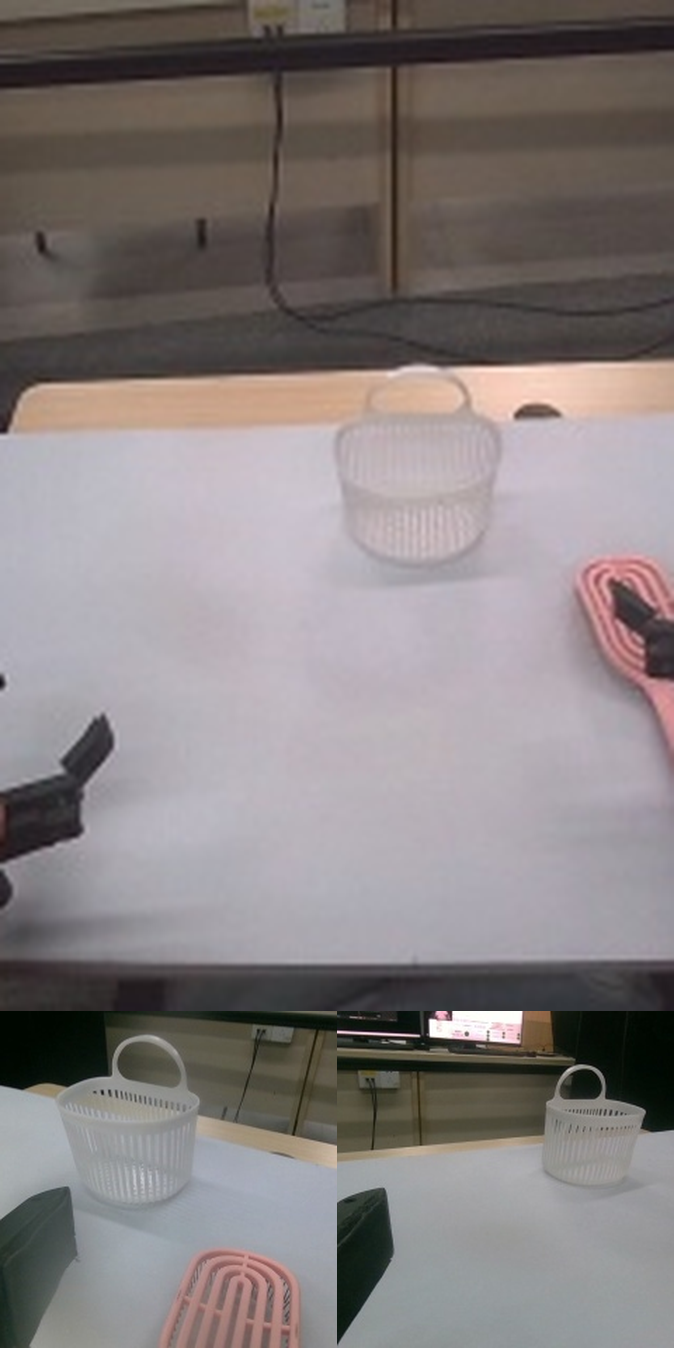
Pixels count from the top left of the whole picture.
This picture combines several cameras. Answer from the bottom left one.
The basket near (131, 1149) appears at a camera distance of 261 mm.
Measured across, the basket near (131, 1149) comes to 129 mm.
